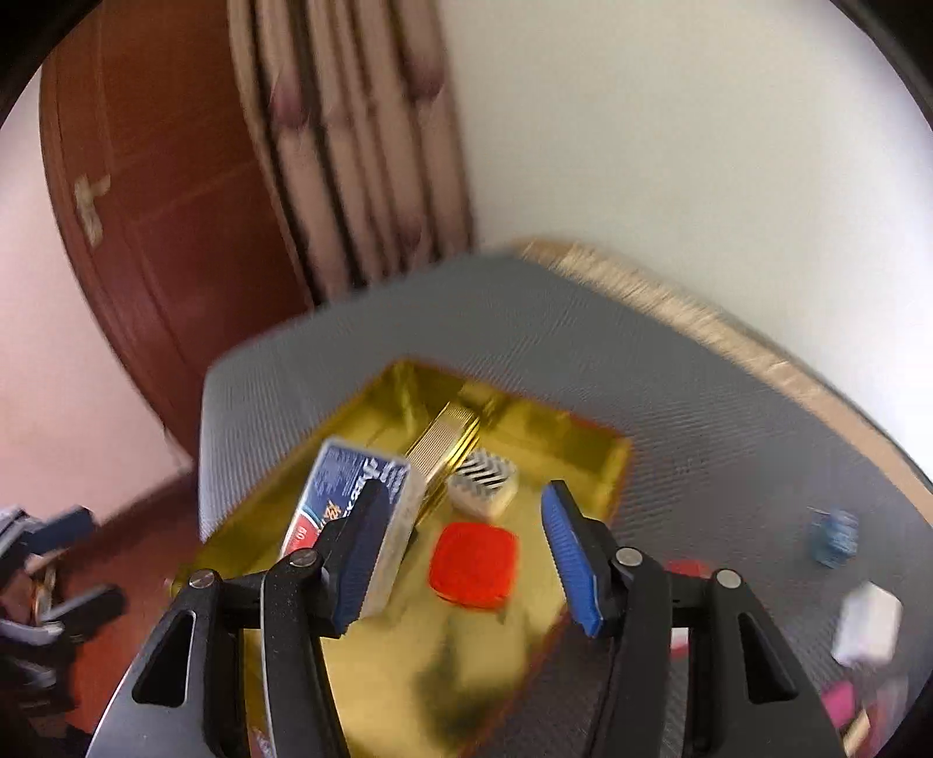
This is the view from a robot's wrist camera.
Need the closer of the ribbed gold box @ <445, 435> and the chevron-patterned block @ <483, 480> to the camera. the chevron-patterned block
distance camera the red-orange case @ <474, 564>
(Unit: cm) 17.7 centimeters
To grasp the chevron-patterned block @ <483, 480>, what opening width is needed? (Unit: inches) 1.5 inches
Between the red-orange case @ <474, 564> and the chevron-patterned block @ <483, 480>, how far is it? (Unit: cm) 4.9 centimeters
